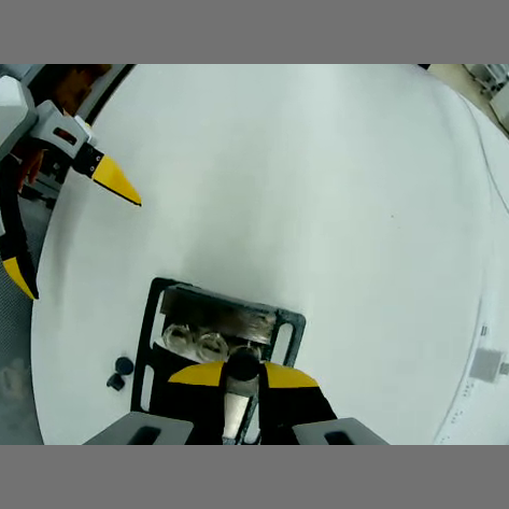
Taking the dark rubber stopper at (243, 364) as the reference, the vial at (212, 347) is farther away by 2 centimetres.
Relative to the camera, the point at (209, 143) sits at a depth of 21 centimetres.
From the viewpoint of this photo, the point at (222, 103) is 22 centimetres away.
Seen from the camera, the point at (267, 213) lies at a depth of 20 centimetres.
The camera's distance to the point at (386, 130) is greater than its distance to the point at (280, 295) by 3 centimetres.
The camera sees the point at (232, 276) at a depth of 19 centimetres.
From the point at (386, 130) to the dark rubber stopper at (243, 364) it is 30 centimetres.
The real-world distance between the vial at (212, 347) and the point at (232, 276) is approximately 7 centimetres.
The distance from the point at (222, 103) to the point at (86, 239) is 22 centimetres.
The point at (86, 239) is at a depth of 20 centimetres.
